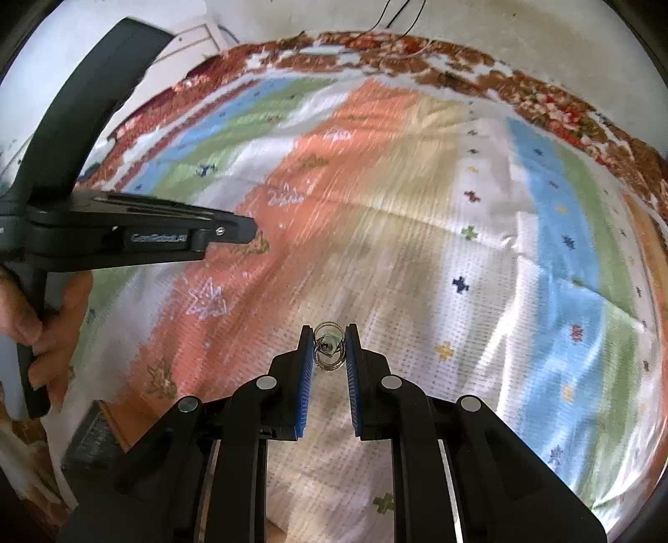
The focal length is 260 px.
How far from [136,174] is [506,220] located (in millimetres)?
575

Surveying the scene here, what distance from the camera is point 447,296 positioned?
0.19m

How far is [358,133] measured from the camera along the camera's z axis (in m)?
0.33

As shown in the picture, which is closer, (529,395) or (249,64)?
(529,395)

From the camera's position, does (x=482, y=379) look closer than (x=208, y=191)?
Yes

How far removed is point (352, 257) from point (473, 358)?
0.425 ft

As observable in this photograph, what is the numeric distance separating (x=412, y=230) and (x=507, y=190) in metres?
0.15

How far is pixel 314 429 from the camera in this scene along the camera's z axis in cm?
14.9

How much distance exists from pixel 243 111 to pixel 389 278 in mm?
447

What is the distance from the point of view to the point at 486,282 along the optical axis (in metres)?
0.19

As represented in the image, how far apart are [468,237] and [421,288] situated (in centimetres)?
7.7

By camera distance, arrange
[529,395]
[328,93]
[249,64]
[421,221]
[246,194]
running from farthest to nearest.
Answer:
[249,64]
[328,93]
[246,194]
[421,221]
[529,395]

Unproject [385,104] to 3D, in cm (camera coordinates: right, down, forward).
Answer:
(9.4, -30.2, 37.8)

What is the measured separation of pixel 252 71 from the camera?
0.58 metres

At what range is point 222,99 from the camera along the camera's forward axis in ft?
1.57

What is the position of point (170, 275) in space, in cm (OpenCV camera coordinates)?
(-16.0, 0.2, 21.7)

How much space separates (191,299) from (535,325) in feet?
1.00

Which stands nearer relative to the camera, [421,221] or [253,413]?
[253,413]

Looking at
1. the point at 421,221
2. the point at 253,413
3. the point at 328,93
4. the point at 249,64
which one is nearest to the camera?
the point at 253,413

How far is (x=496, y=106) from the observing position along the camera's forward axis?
398 mm

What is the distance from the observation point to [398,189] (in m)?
0.26

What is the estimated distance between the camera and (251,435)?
0.06 metres

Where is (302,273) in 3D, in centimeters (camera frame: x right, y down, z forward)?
(-2.6, 0.0, 21.4)
